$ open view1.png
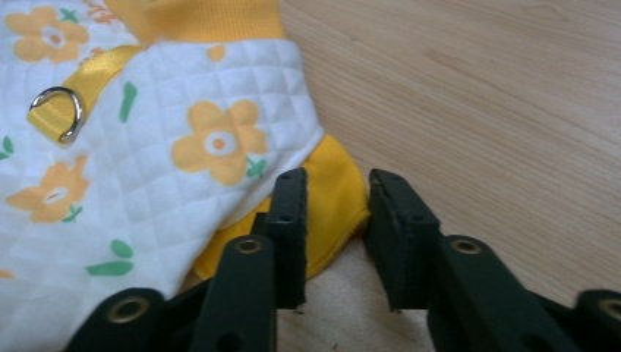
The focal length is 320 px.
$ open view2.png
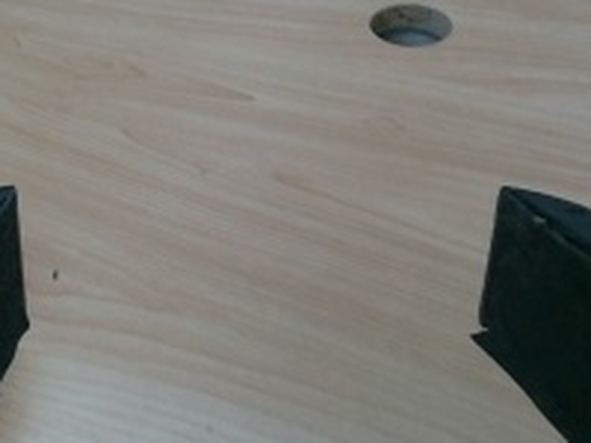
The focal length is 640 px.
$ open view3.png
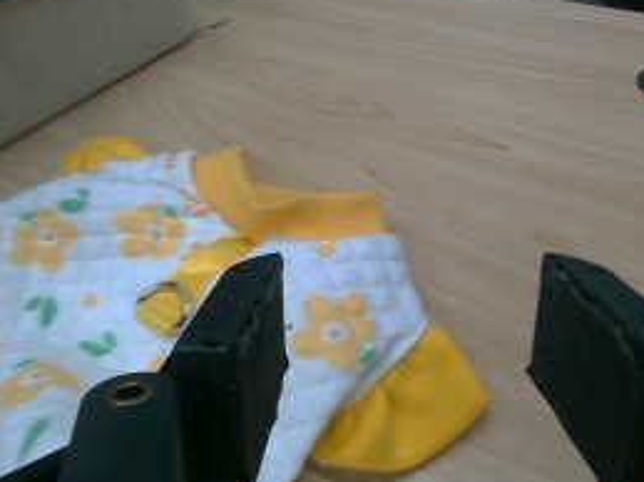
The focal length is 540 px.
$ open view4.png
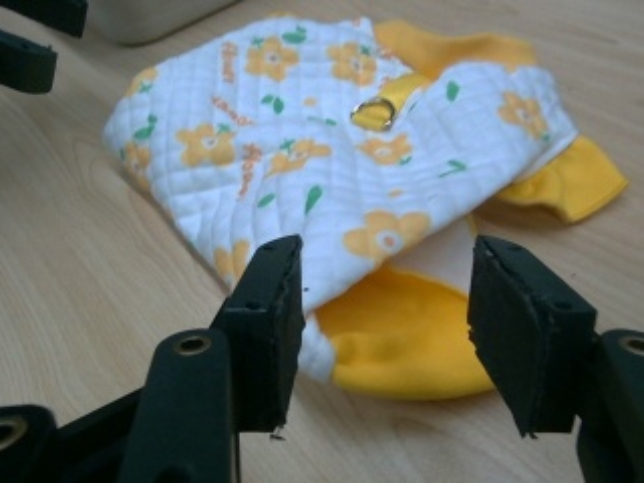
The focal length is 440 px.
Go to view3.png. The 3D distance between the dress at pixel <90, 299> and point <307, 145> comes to 14.3 cm.
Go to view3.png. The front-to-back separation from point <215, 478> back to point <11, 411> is 10.0 cm.
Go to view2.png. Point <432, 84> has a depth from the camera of 36.9 cm.
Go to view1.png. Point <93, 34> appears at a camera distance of 13.4 cm.
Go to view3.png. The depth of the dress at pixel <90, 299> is 21.9 cm.
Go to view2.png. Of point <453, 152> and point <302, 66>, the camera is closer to point <453, 152>.
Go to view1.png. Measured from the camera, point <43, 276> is 9.6 cm away.
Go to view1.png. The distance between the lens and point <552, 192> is 11.4 cm.
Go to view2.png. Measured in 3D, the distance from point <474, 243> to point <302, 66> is 15.3 cm.
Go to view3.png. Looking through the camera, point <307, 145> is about 30.6 cm away.
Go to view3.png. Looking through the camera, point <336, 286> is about 19.3 cm away.
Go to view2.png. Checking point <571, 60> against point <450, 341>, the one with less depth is point <450, 341>.
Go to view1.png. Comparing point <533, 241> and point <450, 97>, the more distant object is point <450, 97>.
